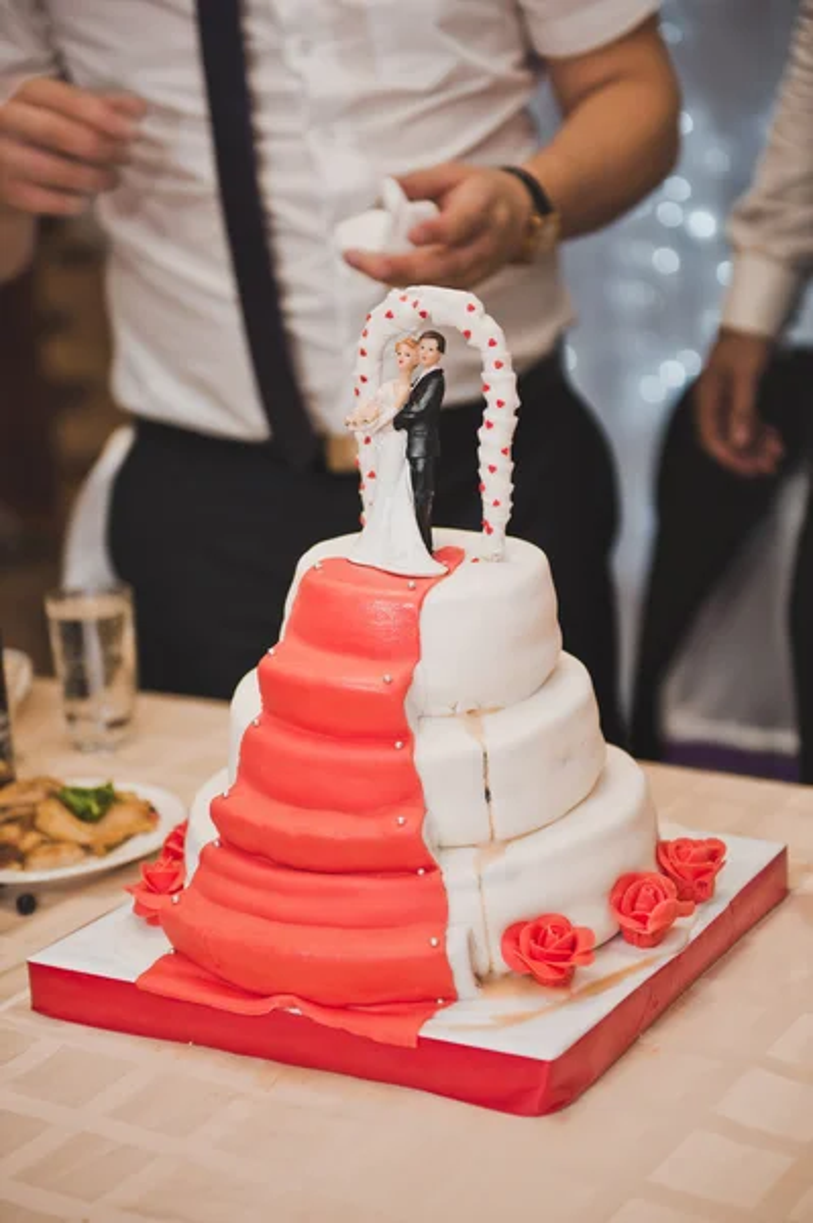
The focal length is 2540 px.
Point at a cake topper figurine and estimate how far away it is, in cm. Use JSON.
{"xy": [418, 427], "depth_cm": 153.0}
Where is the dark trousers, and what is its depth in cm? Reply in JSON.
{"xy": [269, 514], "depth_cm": 222.5}
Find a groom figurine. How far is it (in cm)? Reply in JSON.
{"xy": [424, 427], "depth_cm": 153.1}
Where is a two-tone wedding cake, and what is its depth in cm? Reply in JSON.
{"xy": [420, 808], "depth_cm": 147.9}
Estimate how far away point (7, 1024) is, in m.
1.553
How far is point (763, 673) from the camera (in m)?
2.893
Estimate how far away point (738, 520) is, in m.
2.755
